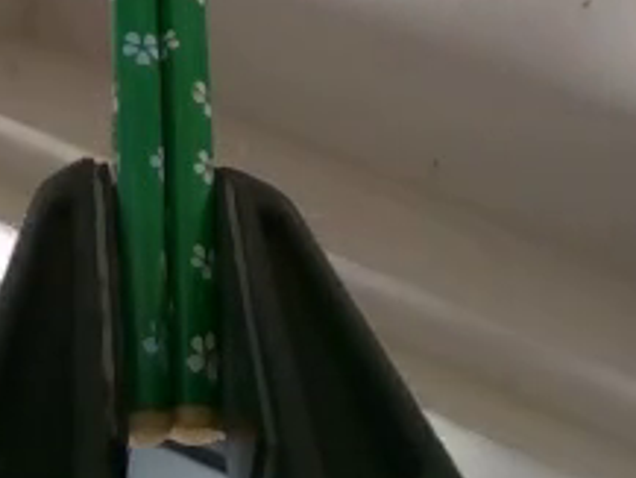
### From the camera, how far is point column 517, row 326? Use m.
0.308

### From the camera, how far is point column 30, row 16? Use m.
0.412

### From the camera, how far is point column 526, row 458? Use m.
0.261

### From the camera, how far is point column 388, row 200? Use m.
0.385

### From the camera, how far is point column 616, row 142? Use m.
0.408

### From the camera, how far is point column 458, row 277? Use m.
0.333

